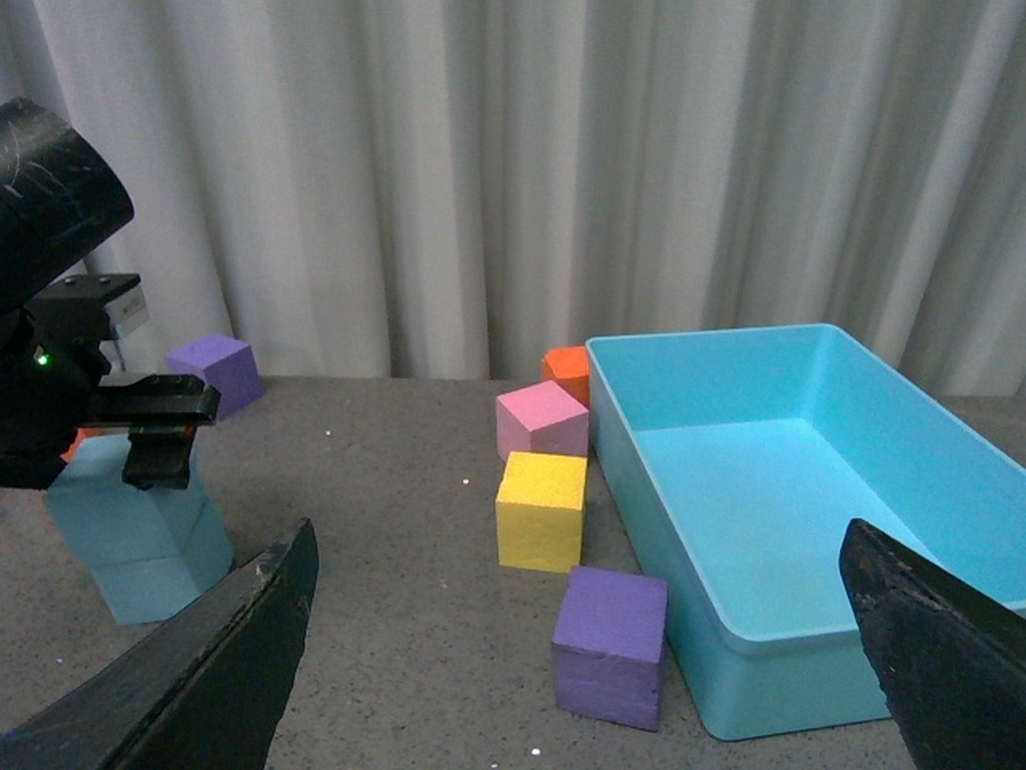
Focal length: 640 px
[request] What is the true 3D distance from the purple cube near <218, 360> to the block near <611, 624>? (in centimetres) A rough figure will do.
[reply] 47 cm
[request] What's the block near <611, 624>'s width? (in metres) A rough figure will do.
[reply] 0.06 m
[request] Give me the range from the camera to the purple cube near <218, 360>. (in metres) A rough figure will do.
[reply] 0.63 m
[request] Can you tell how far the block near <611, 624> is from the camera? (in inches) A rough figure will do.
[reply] 14 in
